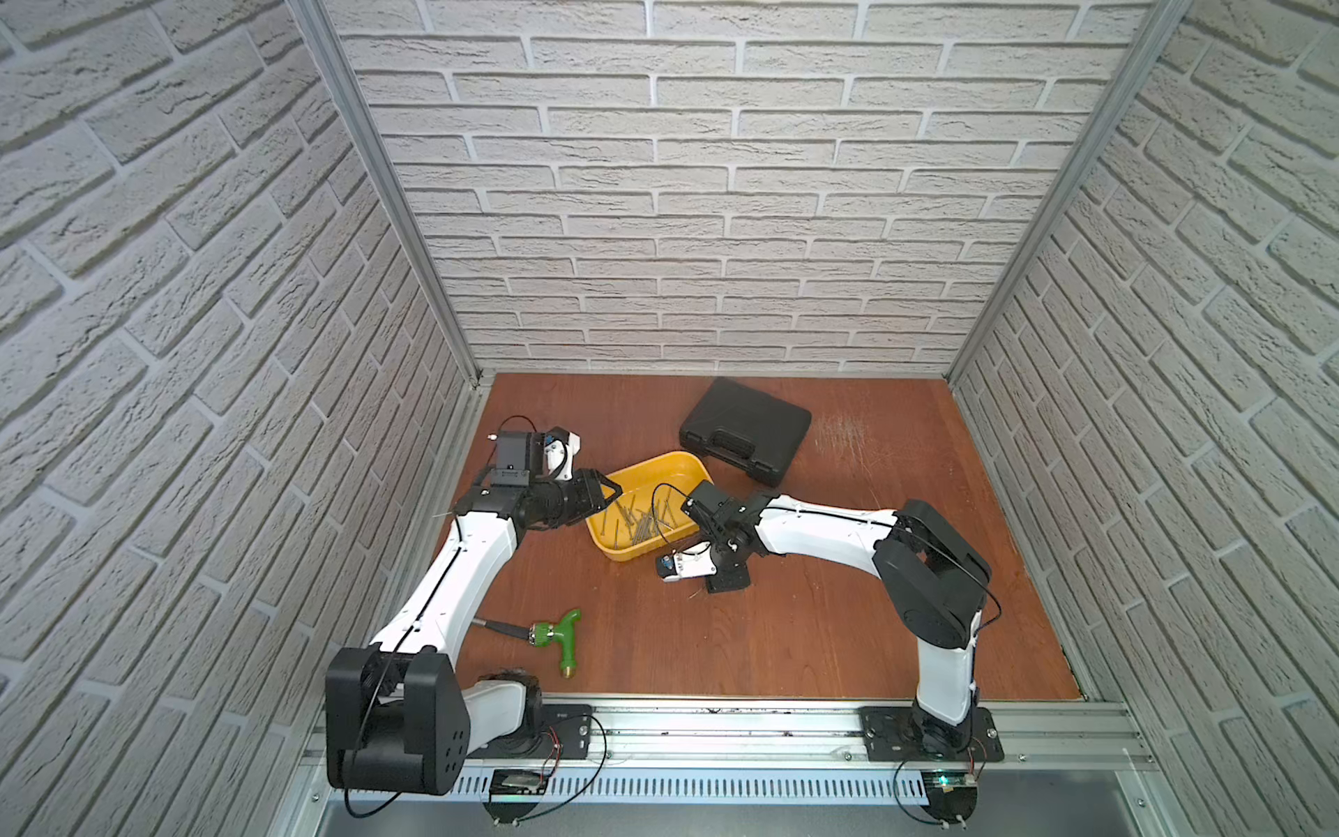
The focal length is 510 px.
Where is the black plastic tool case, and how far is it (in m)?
(761, 432), 1.045 m
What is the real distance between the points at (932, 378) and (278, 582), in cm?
132.6
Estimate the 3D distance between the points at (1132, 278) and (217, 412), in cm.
124.8
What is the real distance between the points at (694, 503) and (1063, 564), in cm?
70.0
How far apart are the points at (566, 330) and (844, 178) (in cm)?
66.0
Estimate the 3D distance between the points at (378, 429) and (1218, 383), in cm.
124.9
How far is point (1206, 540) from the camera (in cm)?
65.4
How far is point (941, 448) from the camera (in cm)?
110.4
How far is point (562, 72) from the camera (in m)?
0.78
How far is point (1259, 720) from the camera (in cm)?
59.8
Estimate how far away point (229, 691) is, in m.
0.61
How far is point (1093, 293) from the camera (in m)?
0.84
